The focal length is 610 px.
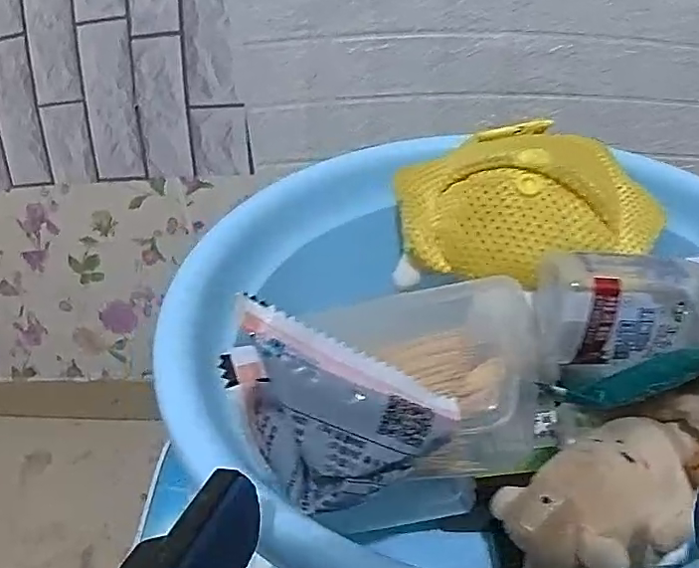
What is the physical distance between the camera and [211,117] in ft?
2.304

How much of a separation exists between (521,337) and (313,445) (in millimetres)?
75

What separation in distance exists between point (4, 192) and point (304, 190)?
699 mm

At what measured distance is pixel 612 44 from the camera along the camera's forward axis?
24.00 inches

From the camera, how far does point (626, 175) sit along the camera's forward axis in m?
0.252

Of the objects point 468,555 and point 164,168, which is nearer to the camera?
point 468,555

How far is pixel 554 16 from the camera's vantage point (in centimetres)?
59.9

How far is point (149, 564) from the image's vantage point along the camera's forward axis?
8.3cm

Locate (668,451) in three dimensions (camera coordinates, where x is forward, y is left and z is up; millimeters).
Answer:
(149, -88, -47)

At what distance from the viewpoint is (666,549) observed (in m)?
0.136

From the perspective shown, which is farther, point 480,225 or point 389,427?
point 480,225

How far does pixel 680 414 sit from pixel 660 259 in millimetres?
53

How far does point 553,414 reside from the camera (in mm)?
173

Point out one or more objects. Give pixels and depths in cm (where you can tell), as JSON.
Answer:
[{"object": "plush bear", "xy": [620, 490], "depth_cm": 14.3}, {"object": "snack packet", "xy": [352, 421], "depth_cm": 14.8}, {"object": "clear bottle", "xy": [655, 306]}]

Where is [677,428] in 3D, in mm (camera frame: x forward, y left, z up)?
(154, -94, -42)

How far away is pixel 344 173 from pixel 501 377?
0.139 m

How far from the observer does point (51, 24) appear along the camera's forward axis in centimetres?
63.0

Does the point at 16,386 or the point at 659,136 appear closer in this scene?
the point at 659,136
